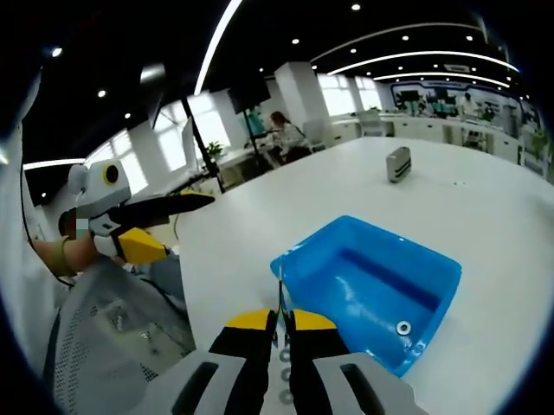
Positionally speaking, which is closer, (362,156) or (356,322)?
(356,322)

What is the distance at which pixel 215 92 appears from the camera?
3.347m

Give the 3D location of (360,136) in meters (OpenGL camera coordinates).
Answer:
(1.363, 1.443, -2.605)

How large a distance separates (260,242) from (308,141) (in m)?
2.222

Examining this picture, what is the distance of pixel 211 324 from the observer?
199 mm

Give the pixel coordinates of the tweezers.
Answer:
[281,290]

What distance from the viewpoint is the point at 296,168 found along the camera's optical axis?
2.338ft

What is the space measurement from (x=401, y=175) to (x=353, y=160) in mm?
271

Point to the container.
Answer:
(372, 260)

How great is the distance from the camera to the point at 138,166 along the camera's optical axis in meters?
3.064

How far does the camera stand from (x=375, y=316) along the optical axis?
148 mm

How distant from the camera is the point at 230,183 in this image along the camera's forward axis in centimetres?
318.1

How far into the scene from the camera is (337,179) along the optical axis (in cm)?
49.2

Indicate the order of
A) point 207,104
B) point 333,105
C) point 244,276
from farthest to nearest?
point 333,105 → point 207,104 → point 244,276

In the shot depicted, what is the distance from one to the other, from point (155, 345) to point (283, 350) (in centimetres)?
15.2

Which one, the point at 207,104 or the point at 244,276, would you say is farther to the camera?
the point at 207,104

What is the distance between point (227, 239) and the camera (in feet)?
1.245

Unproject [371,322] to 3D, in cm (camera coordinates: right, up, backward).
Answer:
(9.1, -9.9, -14.4)

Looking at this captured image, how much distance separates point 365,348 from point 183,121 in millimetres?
4541
